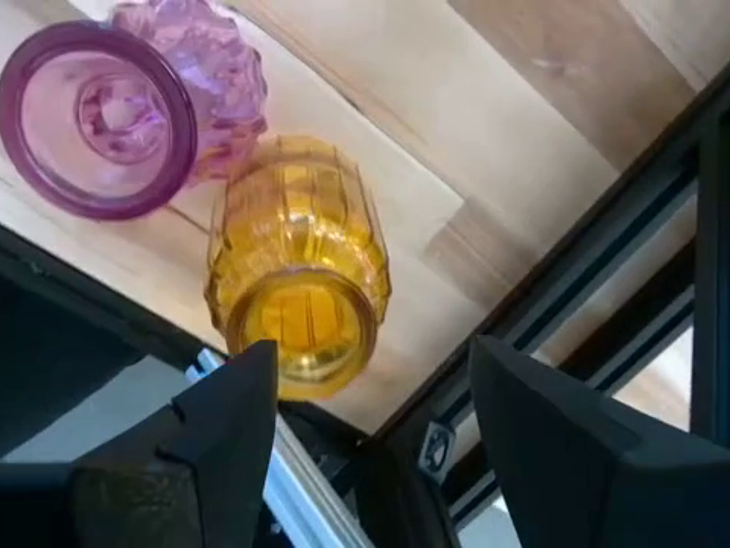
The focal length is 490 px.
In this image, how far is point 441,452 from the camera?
0.242 metres

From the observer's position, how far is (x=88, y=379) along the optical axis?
0.789 feet

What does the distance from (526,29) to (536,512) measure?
184 millimetres

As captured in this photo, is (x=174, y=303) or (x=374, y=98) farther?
(x=174, y=303)

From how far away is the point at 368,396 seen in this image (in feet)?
0.868

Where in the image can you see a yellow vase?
[295,261]

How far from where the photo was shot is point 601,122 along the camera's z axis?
0.219m

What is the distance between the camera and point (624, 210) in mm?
223

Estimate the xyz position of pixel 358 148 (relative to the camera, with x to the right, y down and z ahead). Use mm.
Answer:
(-3, -53, 211)

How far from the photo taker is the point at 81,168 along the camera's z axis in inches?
3.90

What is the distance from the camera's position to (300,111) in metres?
0.201

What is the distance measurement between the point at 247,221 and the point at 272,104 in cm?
8.7

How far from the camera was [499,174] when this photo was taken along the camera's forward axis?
22.3cm

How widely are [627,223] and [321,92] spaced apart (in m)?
0.144

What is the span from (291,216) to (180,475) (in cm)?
8.3

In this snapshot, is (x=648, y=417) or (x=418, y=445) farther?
(x=418, y=445)

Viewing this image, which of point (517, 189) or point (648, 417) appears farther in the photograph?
point (517, 189)

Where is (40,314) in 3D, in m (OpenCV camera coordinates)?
(-0.155, 0.019, 0.223)

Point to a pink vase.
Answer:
[130,99]
